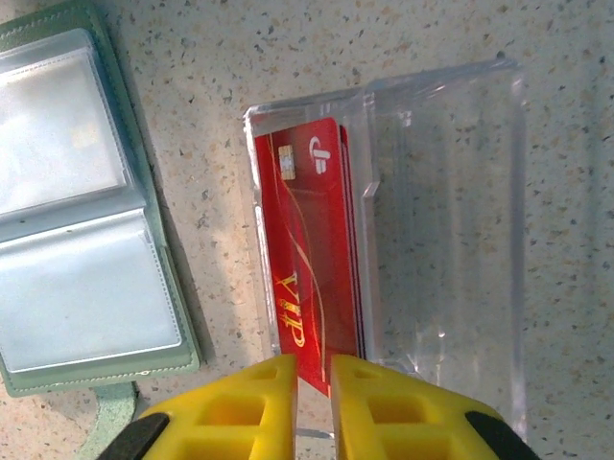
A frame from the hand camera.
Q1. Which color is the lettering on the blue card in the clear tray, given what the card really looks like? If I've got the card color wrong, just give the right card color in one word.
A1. Red

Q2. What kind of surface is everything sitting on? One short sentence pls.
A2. It's a light speckled surface, like terrazzo or stone.

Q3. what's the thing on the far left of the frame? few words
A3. Green card holder with clear pockets

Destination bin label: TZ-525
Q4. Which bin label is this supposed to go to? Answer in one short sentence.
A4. It should go to the bin labeled TZ-525.

Q5. Say how the jaws should travel, in their own frame, to arrive at the holder at (77, 211). Measure in meters. No need to be exact. Reply in plain English.
A5. 0.10 m left, 0.01 m up and 0.08 m forward, relative to the hand.

